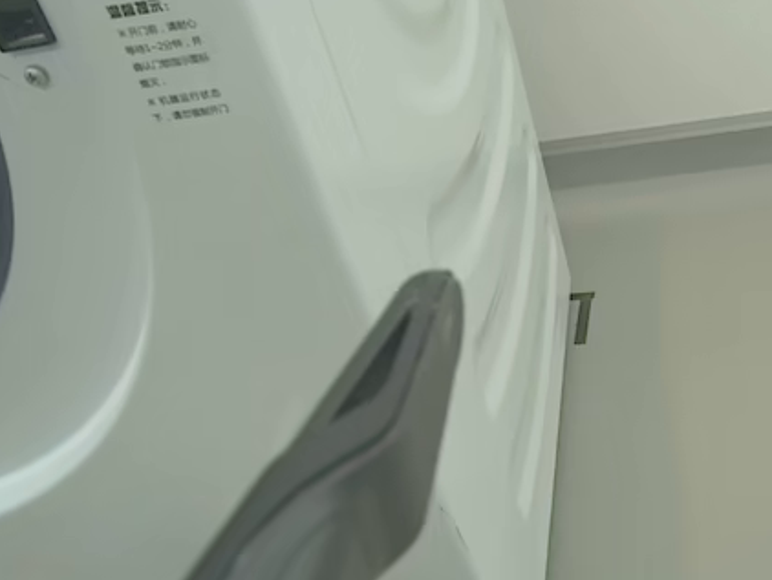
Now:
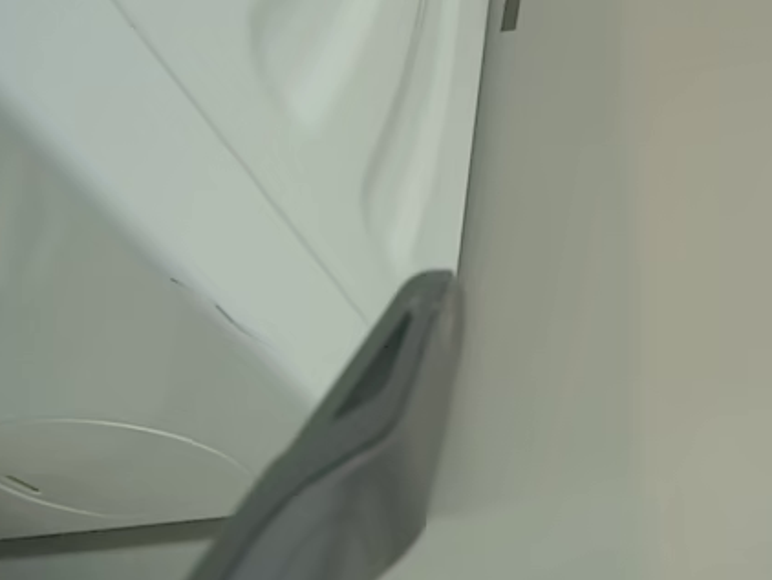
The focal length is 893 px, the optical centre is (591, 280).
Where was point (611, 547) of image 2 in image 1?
out of view
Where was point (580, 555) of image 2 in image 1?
out of view
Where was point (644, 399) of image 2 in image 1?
out of view
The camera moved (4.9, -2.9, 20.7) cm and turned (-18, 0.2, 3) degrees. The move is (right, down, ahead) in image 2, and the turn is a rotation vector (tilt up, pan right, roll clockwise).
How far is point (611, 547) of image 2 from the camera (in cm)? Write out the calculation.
Match in image 1: out of view, so can't triangulate
Estimated depth ≈ 42.8 cm
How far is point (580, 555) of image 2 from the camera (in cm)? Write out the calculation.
Match in image 1: out of view, so can't triangulate
Estimated depth ≈ 43.0 cm
